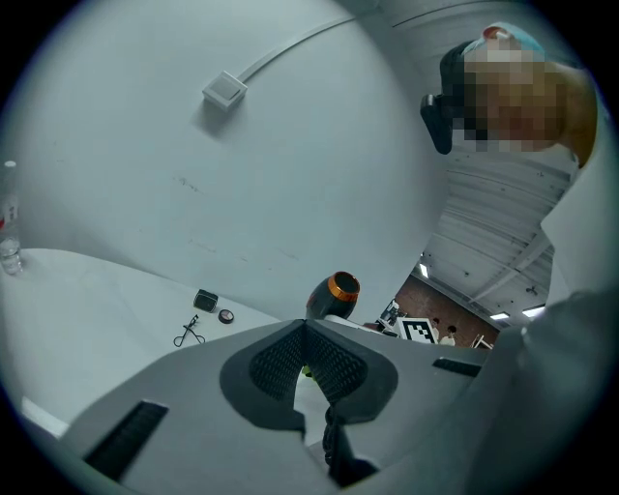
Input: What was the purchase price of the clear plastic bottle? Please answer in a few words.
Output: The photo cannot tell.
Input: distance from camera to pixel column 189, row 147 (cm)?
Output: Looks like 27.6 cm.
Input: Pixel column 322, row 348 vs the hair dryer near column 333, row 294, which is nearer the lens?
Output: That would be pixel column 322, row 348.
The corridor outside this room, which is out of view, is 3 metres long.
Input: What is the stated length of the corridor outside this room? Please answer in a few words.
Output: 3 metres
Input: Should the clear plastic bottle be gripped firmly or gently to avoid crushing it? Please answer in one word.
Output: Gently
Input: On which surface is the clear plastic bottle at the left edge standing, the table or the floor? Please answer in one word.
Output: Table
